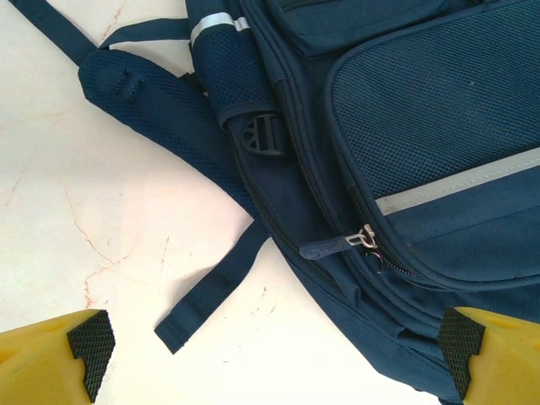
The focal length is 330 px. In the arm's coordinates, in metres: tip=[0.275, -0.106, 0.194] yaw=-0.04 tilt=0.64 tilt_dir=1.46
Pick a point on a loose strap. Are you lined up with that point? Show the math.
Loose strap: at (211, 291)
Spot straight below the gripper: (264, 286)
Gap right in the picture ~ -0.041 m
Gap up in the picture ~ -0.003 m
Picture right, in the arm's axes = (cos(yaw), sin(yaw)) = (cos(-0.04), sin(-0.04)) = (0.999, -0.040)
Picture up, in the arm's axes = (-sin(yaw), cos(yaw)) = (0.040, 0.999)
Move = gap right * picture right + gap up * picture up = -0.041 * (0.999, -0.040) + (-0.003) * (0.040, 0.999) = (-0.041, -0.001) m
New position = tip + move = (0.275, -0.106) + (-0.041, -0.001) = (0.234, -0.107) m
Distance to move = sqrt((-0.041)**2 + (-0.001)**2) = 0.041 m
Lined up (within 0.02 m)? 0.041 >= 0.02, so no
